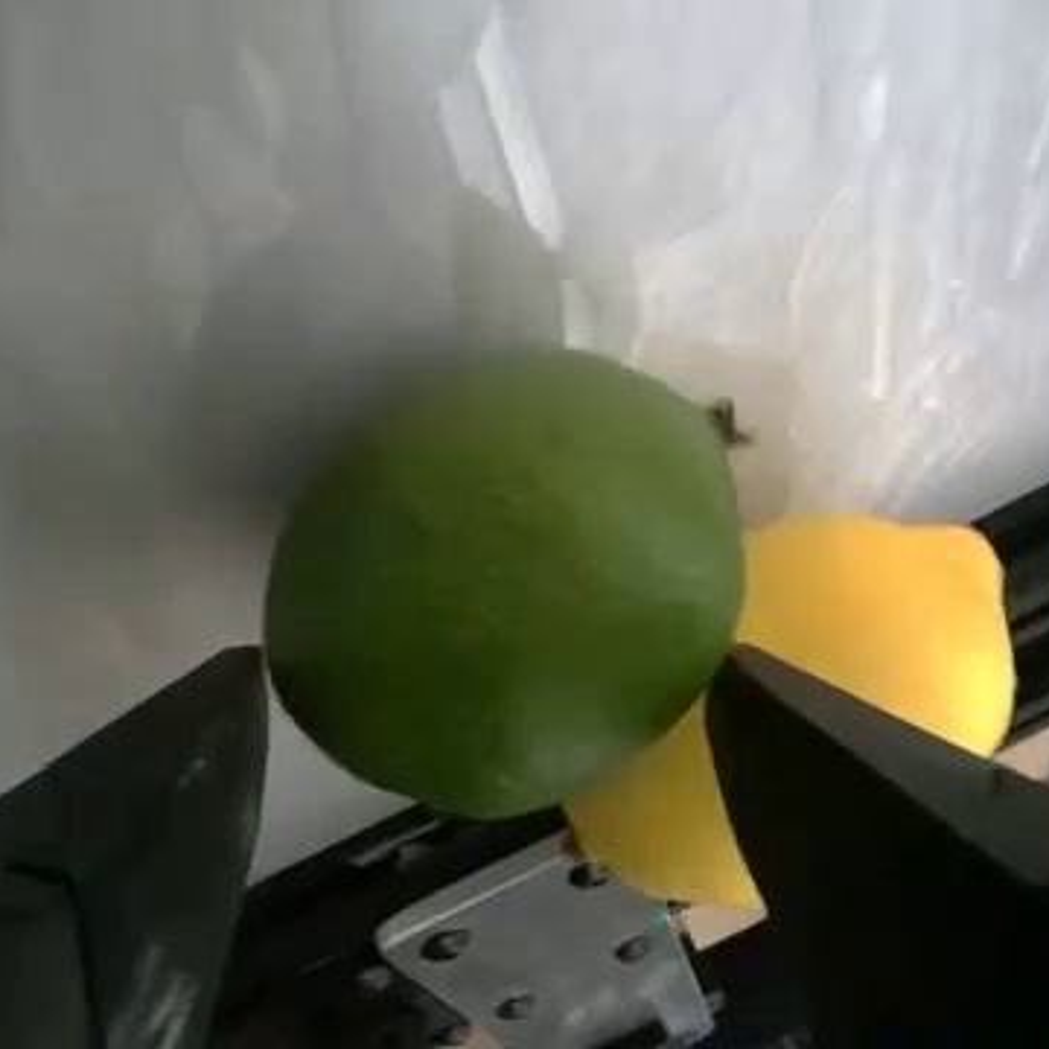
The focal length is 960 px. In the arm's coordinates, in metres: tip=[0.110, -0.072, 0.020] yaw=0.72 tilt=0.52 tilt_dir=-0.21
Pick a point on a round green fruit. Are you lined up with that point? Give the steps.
Round green fruit: at (505, 578)
Where the gripper would land: (491, 693)
Gap right in the picture: about -0.001 m
Gap up in the picture: about 0.022 m
Picture right, in the arm's axes = (cos(yaw), sin(yaw)) = (cos(0.72), sin(0.72)) = (0.752, 0.659)
Picture up, in the arm's axes = (-sin(yaw), cos(yaw)) = (-0.659, 0.752)
Move = gap right * picture right + gap up * picture up = -0.001 * (0.752, 0.659) + 0.022 * (-0.659, 0.752) = (-0.015, 0.016) m
New position = tip + move = (0.110, -0.072) + (-0.015, 0.016) = (0.095, -0.056) m
Length of the move = sqrt((-0.015)^2 + 0.016^2) = 0.022 m
Lined up (within 0.02 m)? 0.022 >= 0.02, so no
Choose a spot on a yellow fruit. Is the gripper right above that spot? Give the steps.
Yellow fruit: at (869, 671)
Where the gripper would land: (491, 693)
Gap right in the picture: about 0.049 m
Gap up in the picture: about -0.007 m (as if seen from straight overhead; perspective puts the point's pixel above the landing spot)
Picture right, in the arm's axes = (cos(yaw), sin(yaw)) = (cos(0.72), sin(0.72)) = (0.752, 0.659)
Picture up, in the arm's axes = (-sin(yaw), cos(yaw)) = (-0.659, 0.752)
Move = gap right * picture right + gap up * picture up = 0.049 * (0.752, 0.659) + (-0.007) * (-0.659, 0.752) = (0.041, 0.027) m
New position = tip + move = (0.110, -0.072) + (0.041, 0.027) = (0.151, -0.045) m
Length of the move = sqrt(0.041^2 + 0.027^2) = 0.049 m
Lined up (within 0.02 m)? 0.049 >= 0.02, so no
